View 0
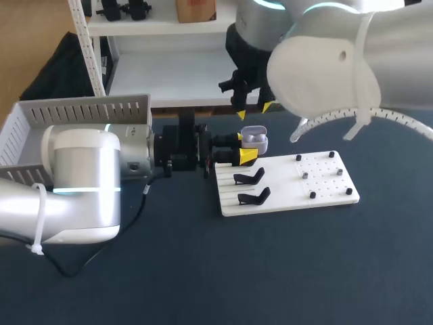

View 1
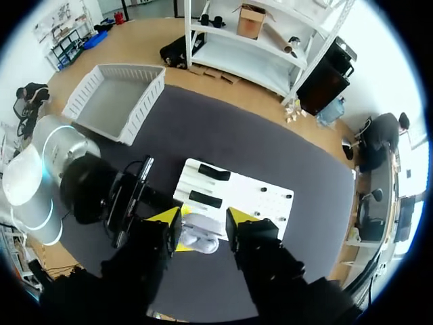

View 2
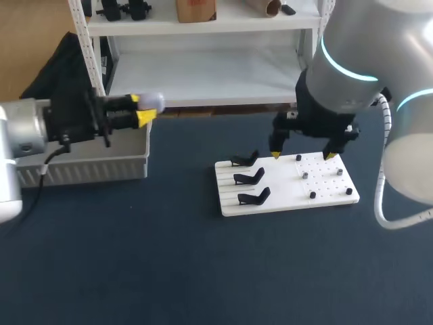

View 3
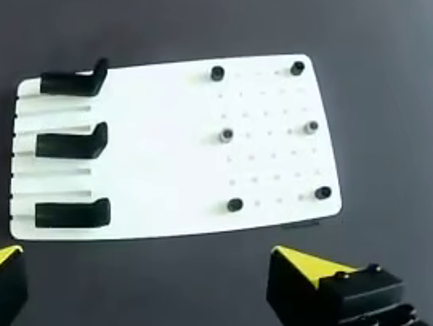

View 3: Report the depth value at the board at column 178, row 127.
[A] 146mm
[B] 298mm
B
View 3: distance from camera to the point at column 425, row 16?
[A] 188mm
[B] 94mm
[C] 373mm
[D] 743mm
C
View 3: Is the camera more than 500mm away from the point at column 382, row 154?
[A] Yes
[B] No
B
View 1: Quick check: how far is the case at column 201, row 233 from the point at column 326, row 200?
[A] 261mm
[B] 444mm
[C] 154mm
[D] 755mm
B
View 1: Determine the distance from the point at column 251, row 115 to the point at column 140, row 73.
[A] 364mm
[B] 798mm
A
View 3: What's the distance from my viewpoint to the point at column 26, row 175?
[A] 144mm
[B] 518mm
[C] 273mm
C
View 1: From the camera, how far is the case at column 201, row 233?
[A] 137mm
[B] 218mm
A
